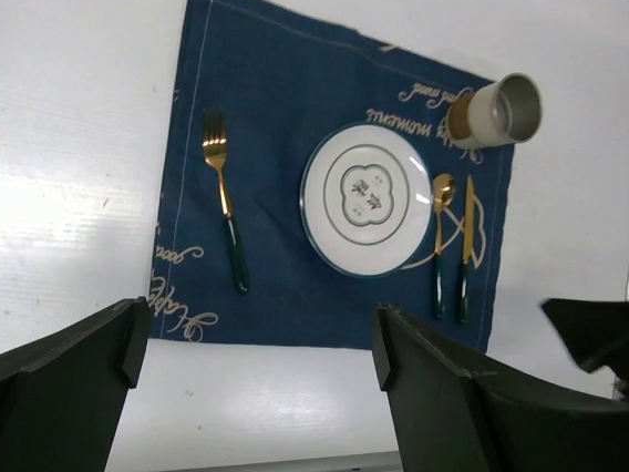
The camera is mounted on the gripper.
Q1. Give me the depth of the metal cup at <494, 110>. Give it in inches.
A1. Close to 18.8 in.

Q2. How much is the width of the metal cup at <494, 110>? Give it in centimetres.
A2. About 7.0 cm.

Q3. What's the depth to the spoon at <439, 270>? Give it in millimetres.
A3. 557 mm, roughly.

